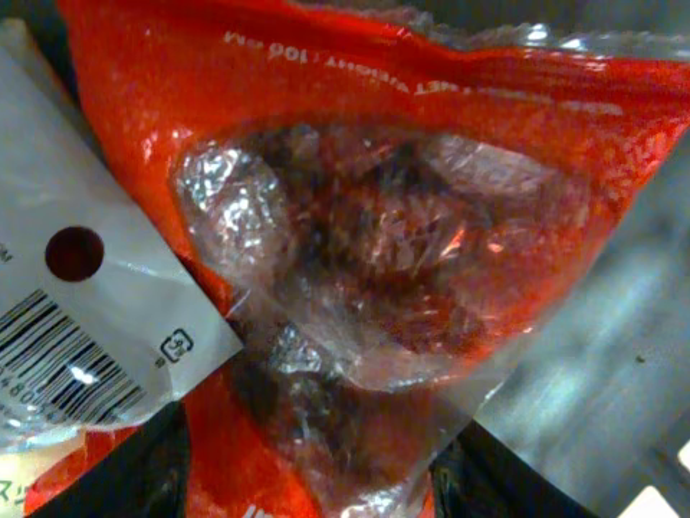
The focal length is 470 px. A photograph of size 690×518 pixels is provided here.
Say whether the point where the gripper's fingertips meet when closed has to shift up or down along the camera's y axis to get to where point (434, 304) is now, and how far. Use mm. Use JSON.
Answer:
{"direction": "up", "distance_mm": 26}

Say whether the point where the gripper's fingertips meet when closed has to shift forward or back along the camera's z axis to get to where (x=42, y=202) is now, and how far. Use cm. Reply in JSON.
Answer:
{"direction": "back", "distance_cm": 2.1}

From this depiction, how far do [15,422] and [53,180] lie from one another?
44 mm

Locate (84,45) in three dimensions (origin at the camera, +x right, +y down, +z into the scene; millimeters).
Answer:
(-43, -35, 73)

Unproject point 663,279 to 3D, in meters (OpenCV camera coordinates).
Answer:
(0.082, 0.005, 0.126)

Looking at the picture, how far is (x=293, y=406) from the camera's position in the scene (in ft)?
0.323

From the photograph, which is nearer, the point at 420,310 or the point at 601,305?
the point at 420,310

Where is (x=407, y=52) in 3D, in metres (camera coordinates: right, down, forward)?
(0.010, -0.035, 0.080)

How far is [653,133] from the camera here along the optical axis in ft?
0.272

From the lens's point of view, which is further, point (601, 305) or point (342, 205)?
point (601, 305)

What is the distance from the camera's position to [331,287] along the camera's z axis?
0.287ft

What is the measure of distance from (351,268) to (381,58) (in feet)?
0.120

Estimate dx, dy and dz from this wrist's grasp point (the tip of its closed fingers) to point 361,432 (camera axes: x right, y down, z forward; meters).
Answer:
(0.011, 0.001, 0.000)

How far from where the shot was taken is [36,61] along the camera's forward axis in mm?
76

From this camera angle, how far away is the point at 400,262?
85 millimetres

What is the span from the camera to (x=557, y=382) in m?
0.143

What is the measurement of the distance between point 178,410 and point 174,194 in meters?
0.040

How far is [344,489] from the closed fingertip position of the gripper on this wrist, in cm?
1.6

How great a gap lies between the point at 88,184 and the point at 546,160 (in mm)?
81

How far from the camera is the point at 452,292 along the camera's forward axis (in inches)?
3.40

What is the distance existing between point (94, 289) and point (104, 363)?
0.049 feet

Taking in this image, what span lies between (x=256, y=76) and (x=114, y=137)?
0.091 feet

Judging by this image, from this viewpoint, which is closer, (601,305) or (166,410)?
(166,410)

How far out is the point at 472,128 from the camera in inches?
3.28

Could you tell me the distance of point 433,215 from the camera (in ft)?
0.273
